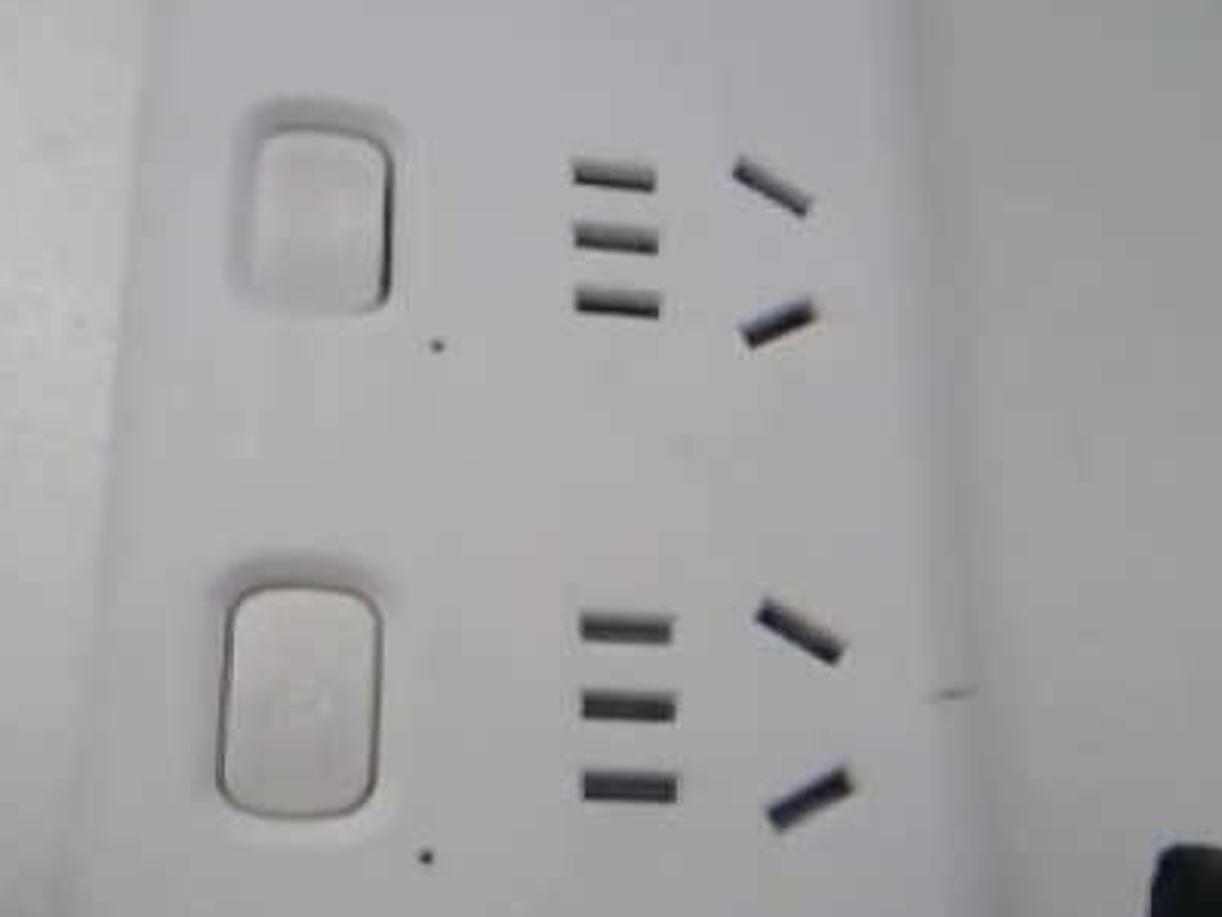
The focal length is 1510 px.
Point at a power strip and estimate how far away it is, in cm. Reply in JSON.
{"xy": [537, 801], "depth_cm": 11.4}
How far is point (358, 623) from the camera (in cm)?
11.6
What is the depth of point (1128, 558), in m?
0.160
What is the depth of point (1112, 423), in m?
0.165
